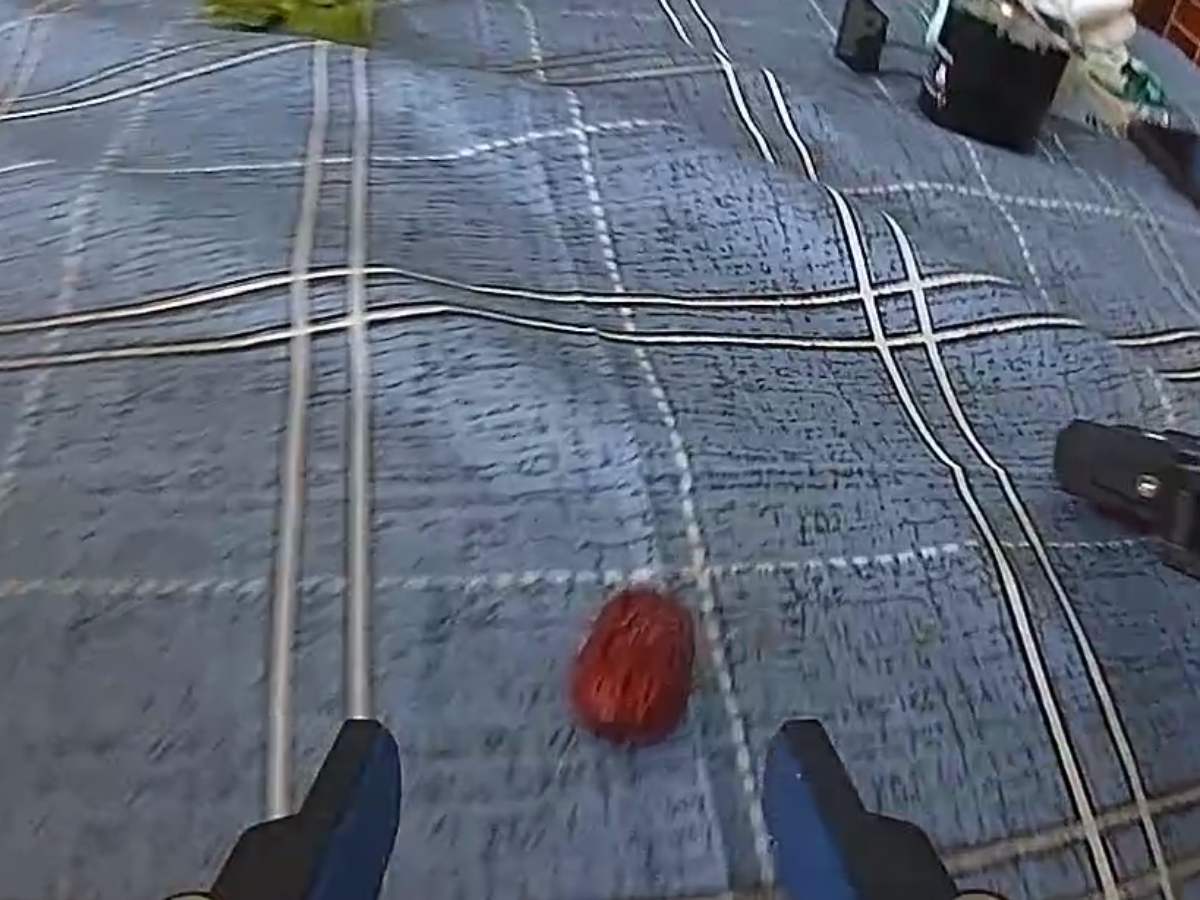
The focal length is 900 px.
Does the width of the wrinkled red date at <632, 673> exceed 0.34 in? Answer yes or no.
Yes
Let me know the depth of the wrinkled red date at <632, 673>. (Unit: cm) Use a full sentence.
The range from the camera to the wrinkled red date at <632, 673> is 15.2 cm.
